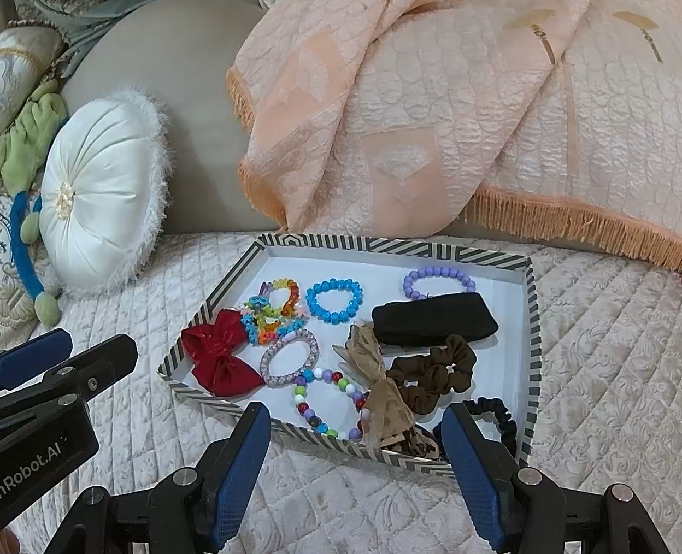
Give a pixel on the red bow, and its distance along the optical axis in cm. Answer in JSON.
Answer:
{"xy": [218, 356], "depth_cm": 30.0}

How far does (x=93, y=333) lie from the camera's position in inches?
16.66

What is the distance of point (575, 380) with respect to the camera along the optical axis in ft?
0.766

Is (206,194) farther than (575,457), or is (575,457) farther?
(206,194)

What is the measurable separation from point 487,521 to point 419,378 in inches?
7.83

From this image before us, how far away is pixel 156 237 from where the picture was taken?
47.5 cm

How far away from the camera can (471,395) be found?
248 millimetres

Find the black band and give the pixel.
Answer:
(431, 321)

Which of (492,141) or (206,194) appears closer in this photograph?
(492,141)

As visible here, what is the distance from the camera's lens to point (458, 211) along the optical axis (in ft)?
1.230

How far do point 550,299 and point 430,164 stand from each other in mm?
197

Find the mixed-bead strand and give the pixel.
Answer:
[325,403]

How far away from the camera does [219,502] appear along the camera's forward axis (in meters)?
0.058

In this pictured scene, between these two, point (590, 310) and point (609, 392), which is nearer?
point (609, 392)

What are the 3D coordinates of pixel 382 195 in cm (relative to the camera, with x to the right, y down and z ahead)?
(5.0, -10.1, 40.9)

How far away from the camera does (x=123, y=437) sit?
0.271 meters

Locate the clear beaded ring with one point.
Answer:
[290, 356]

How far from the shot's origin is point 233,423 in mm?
271

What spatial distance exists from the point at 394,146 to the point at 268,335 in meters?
0.256

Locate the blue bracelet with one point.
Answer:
(333, 299)

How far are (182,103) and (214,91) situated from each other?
0.068m

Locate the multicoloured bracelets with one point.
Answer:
[274, 313]

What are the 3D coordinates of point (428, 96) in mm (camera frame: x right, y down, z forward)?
(95, -207, 334)
